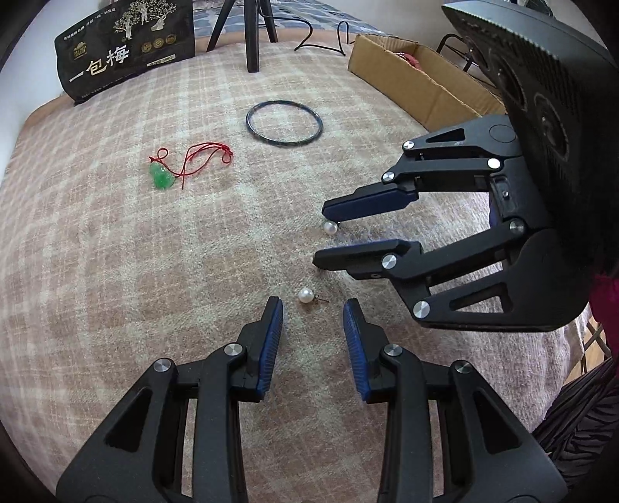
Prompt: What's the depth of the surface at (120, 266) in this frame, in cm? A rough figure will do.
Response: around 12 centimeters

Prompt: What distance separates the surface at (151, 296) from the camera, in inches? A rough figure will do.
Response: around 5 inches

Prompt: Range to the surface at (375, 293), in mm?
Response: around 144 millimeters

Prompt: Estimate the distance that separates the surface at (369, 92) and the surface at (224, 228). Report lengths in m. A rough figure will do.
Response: around 0.25 meters

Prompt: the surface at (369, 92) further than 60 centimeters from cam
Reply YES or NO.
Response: NO

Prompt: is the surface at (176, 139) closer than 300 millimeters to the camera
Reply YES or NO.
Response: YES

